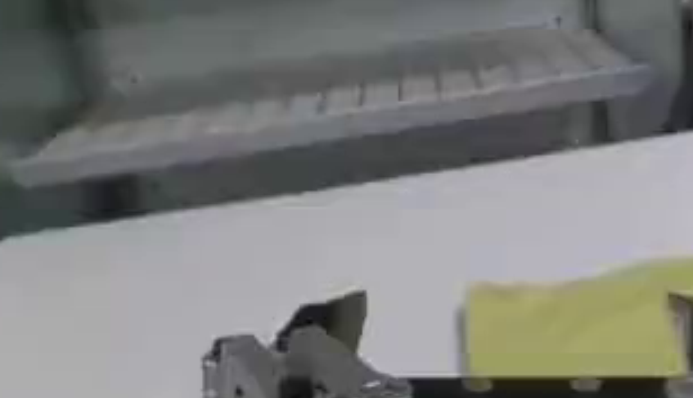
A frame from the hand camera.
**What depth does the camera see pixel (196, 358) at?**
approximately 42.2cm

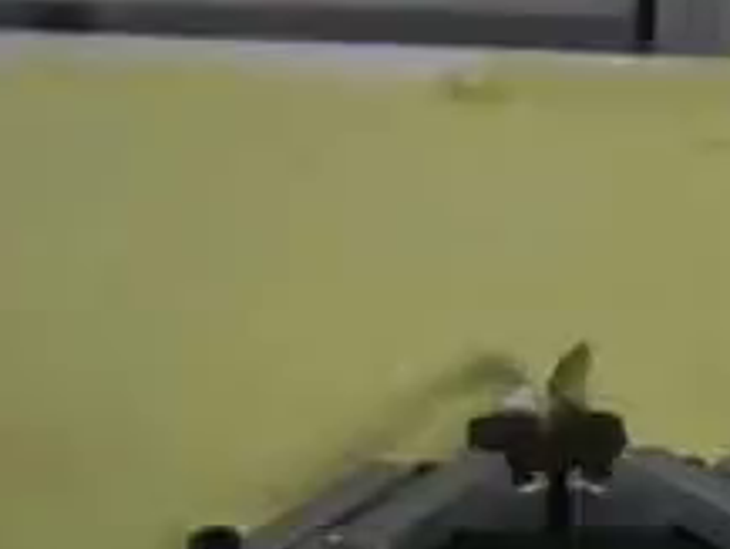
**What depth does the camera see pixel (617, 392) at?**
approximately 34.9cm

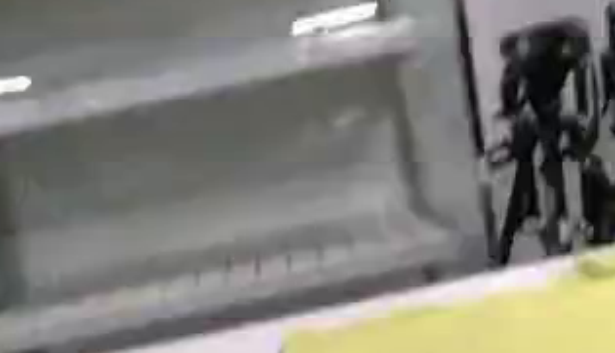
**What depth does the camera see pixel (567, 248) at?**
approximately 120.5cm

